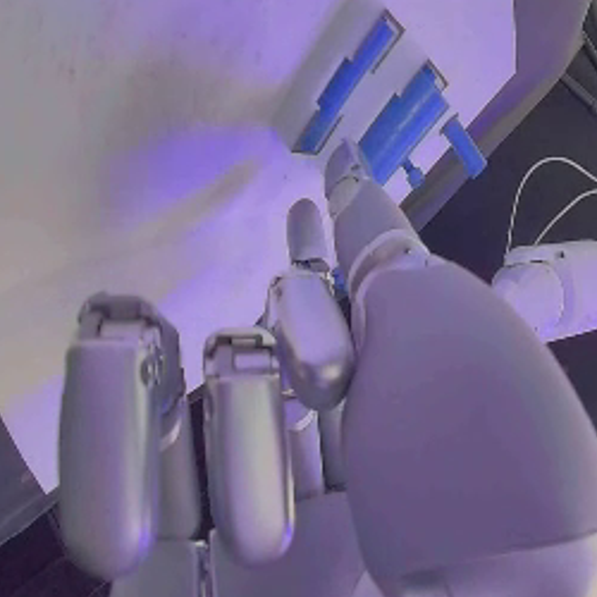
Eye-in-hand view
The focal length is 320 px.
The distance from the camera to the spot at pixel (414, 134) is 5.2 inches.
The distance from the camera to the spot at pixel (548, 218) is 21.3 inches.
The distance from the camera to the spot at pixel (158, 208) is 4.5 inches.
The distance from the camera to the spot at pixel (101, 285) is 4.7 inches.
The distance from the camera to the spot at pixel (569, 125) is 19.3 inches.
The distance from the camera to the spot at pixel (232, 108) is 4.0 inches.
